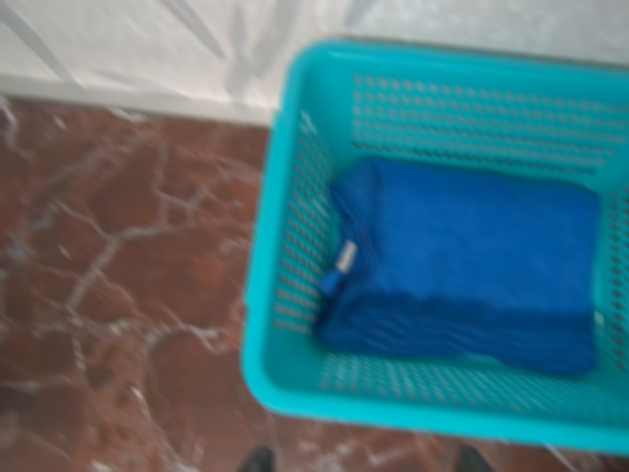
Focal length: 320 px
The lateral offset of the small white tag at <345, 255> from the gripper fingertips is 11 millimetres left.
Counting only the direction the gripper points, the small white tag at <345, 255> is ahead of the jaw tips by 201 millimetres.
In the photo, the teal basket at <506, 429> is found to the right of the gripper.
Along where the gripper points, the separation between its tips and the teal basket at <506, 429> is 78 millimetres.
